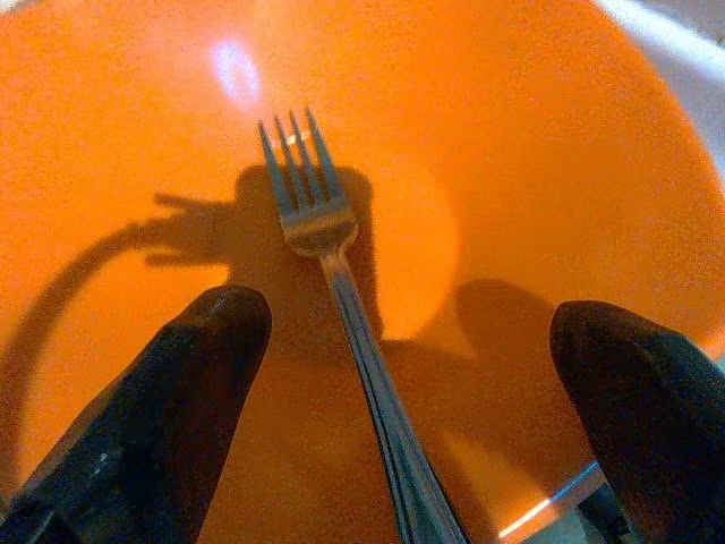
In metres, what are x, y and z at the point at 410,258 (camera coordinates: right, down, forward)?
(0.014, -0.004, 0.147)

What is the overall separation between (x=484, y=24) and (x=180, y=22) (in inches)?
3.73

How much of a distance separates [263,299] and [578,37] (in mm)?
108

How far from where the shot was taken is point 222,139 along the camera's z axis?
0.519 ft

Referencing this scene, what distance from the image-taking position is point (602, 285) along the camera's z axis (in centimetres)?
10.8

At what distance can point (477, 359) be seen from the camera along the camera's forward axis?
0.381 feet

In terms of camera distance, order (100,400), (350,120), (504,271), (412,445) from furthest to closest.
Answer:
(350,120) → (504,271) → (412,445) → (100,400)

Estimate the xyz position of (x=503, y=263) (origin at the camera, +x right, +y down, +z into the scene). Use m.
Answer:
(0.039, -0.002, 0.132)

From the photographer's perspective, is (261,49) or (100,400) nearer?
(100,400)

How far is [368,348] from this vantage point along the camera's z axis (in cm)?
10.1

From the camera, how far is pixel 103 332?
127mm

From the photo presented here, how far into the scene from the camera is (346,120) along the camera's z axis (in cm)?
16.1

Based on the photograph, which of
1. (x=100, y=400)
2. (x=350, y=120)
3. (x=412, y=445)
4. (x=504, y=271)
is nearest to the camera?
(x=100, y=400)

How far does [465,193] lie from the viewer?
146 millimetres

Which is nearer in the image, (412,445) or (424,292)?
(412,445)

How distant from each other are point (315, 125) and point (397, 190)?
0.123ft

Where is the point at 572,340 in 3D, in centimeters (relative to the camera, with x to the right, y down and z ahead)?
(4.2, 1.4, 9.2)

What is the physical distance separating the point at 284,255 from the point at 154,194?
0.046 meters

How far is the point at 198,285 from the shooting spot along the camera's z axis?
147mm

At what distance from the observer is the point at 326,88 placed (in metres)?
0.159

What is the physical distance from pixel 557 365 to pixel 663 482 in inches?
1.18

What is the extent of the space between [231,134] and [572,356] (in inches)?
5.03
